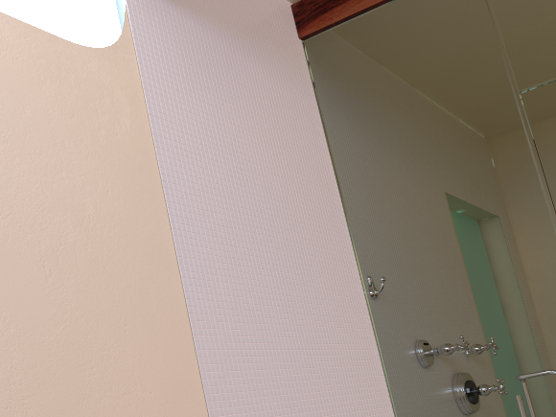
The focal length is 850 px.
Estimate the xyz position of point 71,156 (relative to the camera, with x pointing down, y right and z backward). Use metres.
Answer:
(-0.11, -0.45, -1.84)

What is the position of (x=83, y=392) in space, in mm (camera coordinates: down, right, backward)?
(358, -379, -1612)

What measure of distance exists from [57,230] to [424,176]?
1.53 meters

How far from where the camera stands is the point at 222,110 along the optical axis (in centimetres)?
252

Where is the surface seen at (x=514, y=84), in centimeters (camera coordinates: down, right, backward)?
(-63, 122, -459)

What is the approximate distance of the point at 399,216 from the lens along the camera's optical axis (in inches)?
115

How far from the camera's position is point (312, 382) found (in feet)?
7.92

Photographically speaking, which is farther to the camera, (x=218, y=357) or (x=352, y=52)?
(x=352, y=52)

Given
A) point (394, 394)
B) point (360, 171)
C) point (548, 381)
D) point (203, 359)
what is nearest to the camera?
point (203, 359)

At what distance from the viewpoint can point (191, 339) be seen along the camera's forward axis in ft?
6.50

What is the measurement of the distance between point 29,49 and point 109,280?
20.9 inches

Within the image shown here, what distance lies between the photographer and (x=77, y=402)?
1.59m

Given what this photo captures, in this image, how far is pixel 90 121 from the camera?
195 centimetres

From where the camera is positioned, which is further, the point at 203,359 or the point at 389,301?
the point at 389,301

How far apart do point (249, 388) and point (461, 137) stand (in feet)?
4.00

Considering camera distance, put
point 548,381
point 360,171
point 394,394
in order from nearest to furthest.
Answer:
point 548,381
point 394,394
point 360,171

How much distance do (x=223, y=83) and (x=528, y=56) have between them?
0.99 meters

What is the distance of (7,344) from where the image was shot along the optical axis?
58.6 inches

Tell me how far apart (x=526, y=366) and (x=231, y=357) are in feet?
3.42

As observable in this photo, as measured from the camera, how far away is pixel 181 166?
2212mm

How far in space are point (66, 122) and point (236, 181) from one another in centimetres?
67

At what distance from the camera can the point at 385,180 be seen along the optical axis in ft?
9.78

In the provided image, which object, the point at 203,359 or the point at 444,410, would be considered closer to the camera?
the point at 203,359
